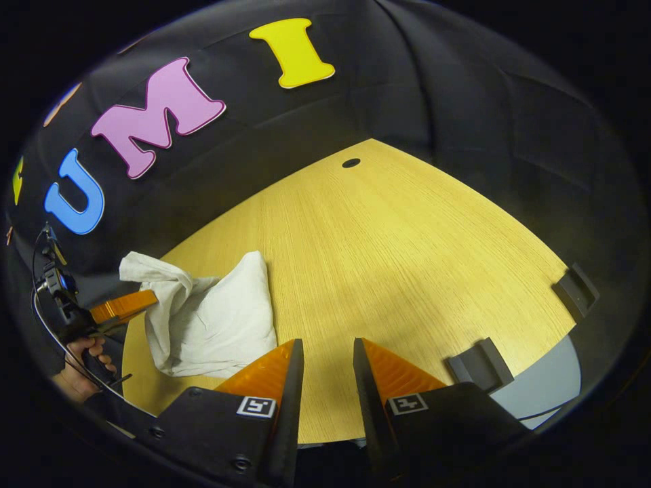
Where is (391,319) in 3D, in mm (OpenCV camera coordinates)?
(76, 98, 228)

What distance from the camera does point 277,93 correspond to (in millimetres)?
437

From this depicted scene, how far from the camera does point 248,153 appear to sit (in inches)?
22.20

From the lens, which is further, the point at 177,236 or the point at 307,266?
the point at 177,236

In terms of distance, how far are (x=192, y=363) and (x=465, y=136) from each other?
0.90 m

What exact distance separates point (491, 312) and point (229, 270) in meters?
0.48

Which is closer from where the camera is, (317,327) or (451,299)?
(451,299)

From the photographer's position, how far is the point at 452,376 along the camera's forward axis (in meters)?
0.15

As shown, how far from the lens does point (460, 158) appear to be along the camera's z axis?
545 millimetres

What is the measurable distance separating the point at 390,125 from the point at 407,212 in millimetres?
464

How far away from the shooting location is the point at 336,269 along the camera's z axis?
32.1cm

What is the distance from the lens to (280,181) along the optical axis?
2.222 feet

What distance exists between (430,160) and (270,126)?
20.88 inches

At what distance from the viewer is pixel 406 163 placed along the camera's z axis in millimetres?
457

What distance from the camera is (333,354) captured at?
226mm

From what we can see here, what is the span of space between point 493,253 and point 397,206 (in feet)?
0.62

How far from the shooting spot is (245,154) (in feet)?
1.85

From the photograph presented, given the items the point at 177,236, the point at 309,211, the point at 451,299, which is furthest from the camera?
the point at 177,236

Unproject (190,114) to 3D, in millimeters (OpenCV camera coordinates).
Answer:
(-352, -388, 388)

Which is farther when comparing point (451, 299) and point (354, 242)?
point (354, 242)

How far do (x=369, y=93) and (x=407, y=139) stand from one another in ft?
0.71

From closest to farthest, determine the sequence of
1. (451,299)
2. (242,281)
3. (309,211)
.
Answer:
(451,299), (242,281), (309,211)

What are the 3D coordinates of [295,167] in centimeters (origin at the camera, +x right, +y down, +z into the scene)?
(-9.8, -28.2, 66.4)
